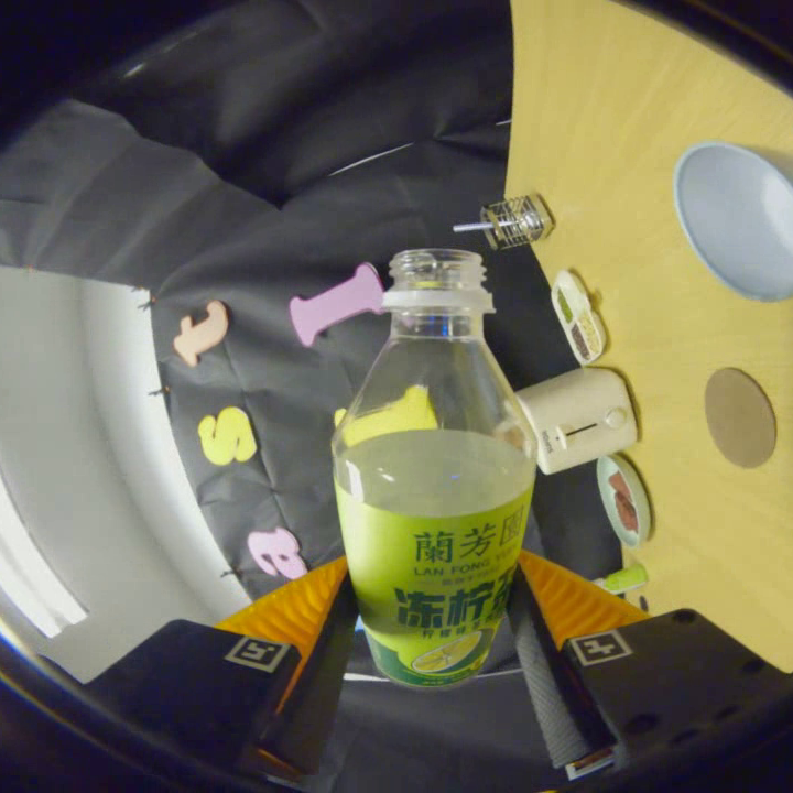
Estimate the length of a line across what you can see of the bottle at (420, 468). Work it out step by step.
True size ~ 5.6 cm
Opposite edges: (334, 474), (534, 461)
Size in the image = sqrt((534 - 334)**2 + (474 - 461)**2) = 200 px
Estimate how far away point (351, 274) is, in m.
0.852
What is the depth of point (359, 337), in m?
0.866
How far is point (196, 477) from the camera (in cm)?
102.8
